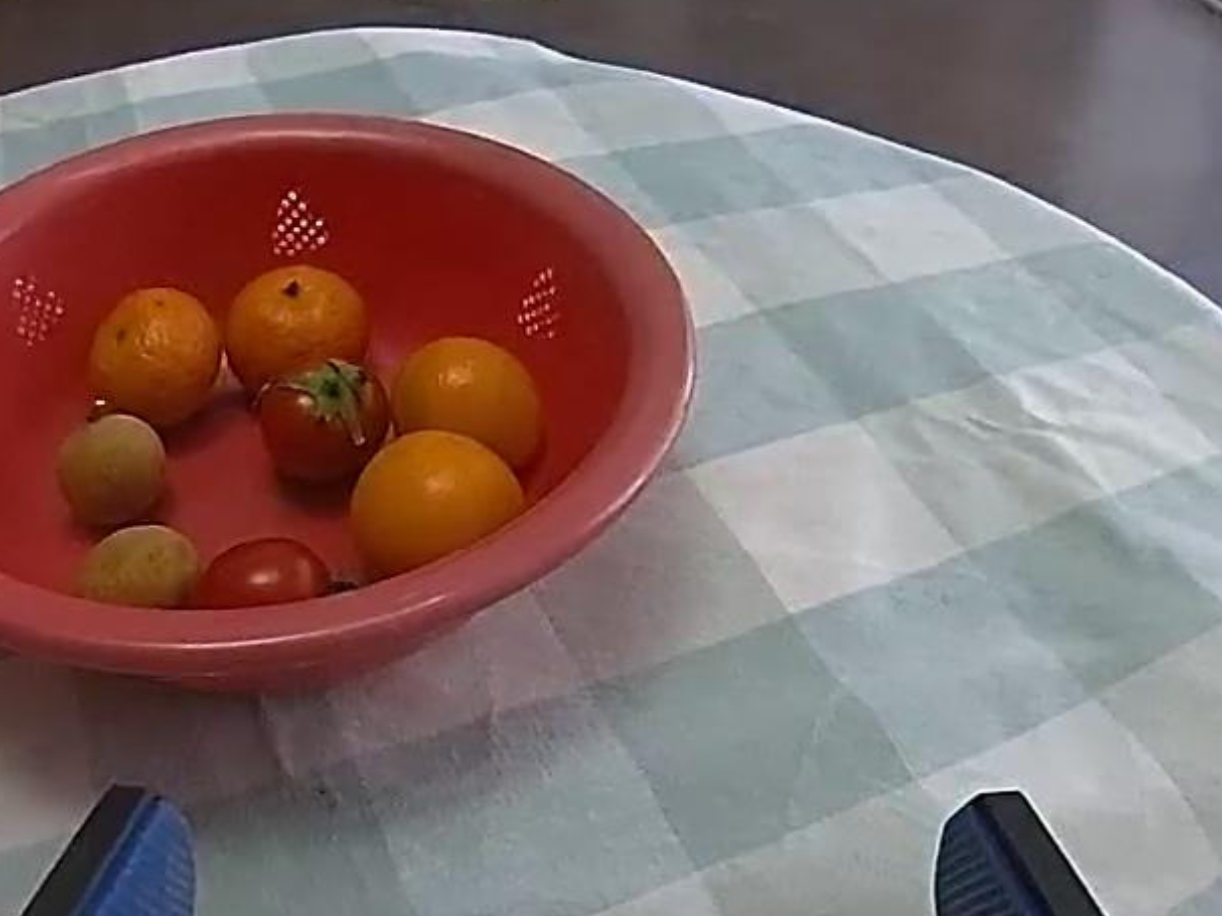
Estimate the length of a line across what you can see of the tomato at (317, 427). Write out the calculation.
True size ≈ 3.1 cm
Edges: (269, 446), (387, 401)
Apparent size = √((387 − 269)² + (446 − 401)²) = 126 px
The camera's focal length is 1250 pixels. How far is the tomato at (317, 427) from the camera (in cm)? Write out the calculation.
Depth = focal length × true size ÷ apparent size = 1250 × 3.1 ÷ 126 = 30.8 cm
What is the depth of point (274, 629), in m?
0.204
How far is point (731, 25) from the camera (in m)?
1.765
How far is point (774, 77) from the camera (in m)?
1.641
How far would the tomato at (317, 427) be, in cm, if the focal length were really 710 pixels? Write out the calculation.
Depth = focal length × true size ÷ apparent size = 710 × 3.1 ÷ 126 = 17.5 cm
